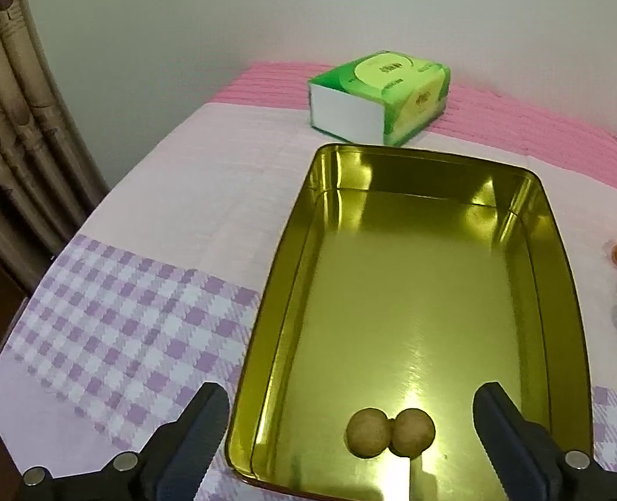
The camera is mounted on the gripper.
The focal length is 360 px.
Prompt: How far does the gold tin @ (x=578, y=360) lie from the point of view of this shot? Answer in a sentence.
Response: I'd say 14.4 centimeters.

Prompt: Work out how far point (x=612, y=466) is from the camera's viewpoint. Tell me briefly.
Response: 13.2 centimeters from the camera.

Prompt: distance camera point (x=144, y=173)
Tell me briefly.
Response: About 36.5 centimeters from the camera.

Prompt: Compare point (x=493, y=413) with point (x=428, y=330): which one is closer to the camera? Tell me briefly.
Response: Should be point (x=493, y=413).

